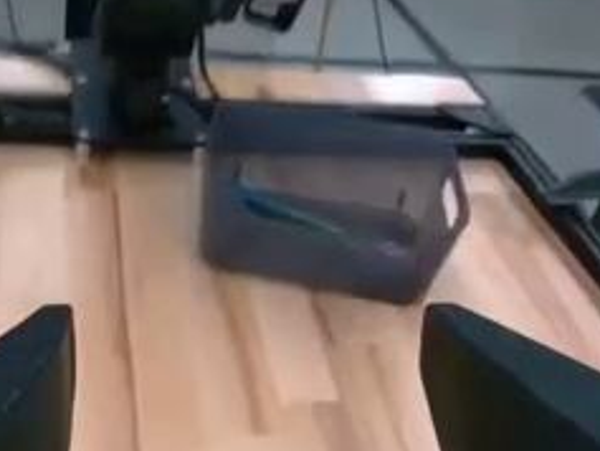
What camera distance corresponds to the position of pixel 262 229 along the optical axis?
619mm

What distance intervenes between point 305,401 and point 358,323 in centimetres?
9.3

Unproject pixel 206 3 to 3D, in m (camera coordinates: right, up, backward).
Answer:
(-0.061, 0.143, -0.522)

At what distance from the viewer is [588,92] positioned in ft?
10.581

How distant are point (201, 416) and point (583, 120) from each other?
8.987ft

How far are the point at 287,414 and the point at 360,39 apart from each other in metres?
2.883

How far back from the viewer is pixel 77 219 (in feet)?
2.127

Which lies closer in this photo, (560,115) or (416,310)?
(416,310)

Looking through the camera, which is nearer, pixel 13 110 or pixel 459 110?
pixel 13 110

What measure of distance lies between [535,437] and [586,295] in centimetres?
64.7

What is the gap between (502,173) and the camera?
0.839 meters

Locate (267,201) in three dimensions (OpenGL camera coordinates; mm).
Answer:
(-27, 18, -623)

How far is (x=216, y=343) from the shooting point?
56.9cm

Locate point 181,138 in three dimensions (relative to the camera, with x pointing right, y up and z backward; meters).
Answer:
(-0.111, 0.080, -0.745)

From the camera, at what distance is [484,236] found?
74.0cm

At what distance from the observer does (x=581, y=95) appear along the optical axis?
319.4cm

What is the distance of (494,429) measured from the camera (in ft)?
0.304

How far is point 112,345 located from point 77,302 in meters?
0.049

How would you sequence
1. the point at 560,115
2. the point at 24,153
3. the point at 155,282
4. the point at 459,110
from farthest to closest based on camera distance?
1. the point at 560,115
2. the point at 459,110
3. the point at 24,153
4. the point at 155,282

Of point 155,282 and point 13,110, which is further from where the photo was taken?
point 13,110

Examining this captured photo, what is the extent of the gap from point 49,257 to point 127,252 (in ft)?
0.198

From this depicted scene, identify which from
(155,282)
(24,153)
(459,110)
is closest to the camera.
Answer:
(155,282)

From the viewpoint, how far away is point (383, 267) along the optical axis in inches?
24.66
